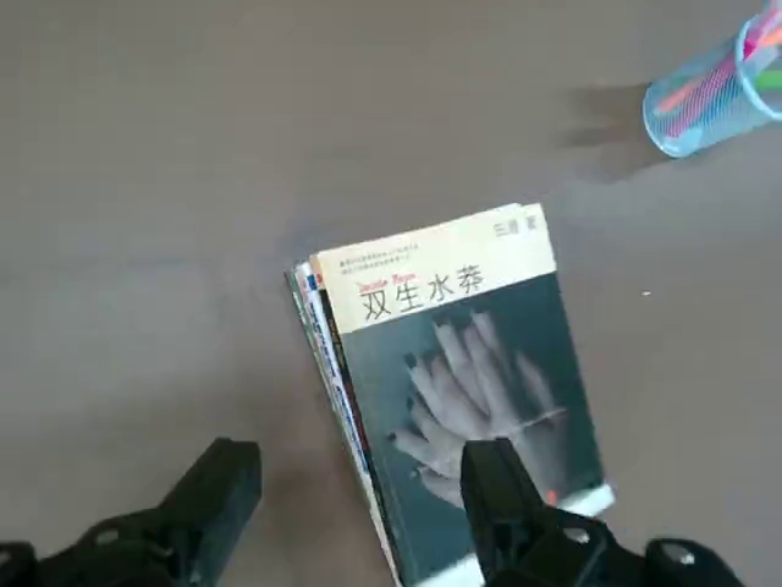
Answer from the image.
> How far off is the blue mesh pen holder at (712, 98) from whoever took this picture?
From the lens, the blue mesh pen holder at (712, 98) is about 41 centimetres away.
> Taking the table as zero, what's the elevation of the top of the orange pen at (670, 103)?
Measured up from the table, the highest point of the orange pen at (670, 103) is at 5 centimetres.
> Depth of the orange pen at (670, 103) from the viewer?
The photo places the orange pen at (670, 103) at a depth of 45 centimetres.
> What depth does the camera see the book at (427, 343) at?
The book at (427, 343) appears at a camera distance of 30 centimetres.
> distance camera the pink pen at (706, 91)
The distance from the camera to the pink pen at (706, 91) is 41 centimetres.
